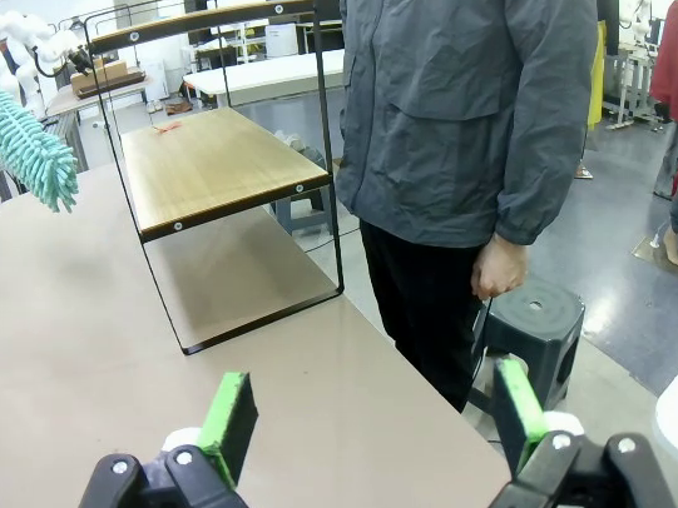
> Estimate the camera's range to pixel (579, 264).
The camera is separated from pixel (579, 264) by 183.0 centimeters.
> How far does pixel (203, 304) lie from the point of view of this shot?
Pixel (203, 304) lies at roughly 56.3 centimeters from the camera.
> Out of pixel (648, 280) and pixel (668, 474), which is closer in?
Looking at pixel (648, 280) and pixel (668, 474), what sits nearer the lens is pixel (668, 474).
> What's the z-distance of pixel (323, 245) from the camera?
From the lens, pixel (323, 245) is about 226.9 centimeters away.
